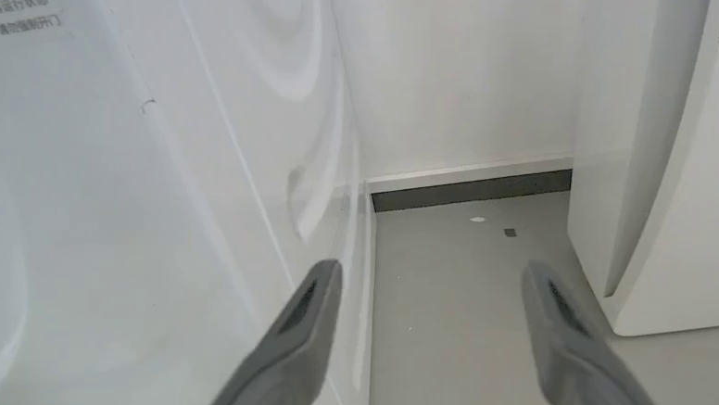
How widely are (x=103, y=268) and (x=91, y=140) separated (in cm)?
6.7

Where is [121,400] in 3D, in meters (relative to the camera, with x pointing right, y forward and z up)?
(-0.146, 0.287, -0.122)

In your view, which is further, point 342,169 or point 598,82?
point 342,169

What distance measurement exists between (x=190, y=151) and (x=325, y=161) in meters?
0.265

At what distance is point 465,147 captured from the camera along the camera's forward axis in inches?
29.81

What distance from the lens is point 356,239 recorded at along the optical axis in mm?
575

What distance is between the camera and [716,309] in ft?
1.500

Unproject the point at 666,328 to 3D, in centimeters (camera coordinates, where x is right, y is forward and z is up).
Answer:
(36.6, 48.6, -14.9)

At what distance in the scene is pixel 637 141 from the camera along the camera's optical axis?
39.3cm

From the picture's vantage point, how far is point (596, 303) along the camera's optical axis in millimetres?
555

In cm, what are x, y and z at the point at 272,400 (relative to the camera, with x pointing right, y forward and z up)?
(-1.4, 7.2, -3.2)

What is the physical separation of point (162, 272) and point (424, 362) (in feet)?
1.336

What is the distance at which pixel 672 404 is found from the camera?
432mm

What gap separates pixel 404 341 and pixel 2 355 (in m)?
0.417

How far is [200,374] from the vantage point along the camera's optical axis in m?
0.270

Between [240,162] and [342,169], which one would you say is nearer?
[240,162]

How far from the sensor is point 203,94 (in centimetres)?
21.8

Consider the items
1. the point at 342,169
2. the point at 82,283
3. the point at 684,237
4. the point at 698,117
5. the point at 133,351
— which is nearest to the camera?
the point at 82,283

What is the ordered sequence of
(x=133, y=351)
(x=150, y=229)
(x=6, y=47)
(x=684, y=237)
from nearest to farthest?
(x=6, y=47), (x=150, y=229), (x=133, y=351), (x=684, y=237)

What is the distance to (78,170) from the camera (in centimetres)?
19.4

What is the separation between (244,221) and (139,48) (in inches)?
3.67

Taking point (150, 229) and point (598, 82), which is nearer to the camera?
point (150, 229)

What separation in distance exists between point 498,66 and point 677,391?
0.494m
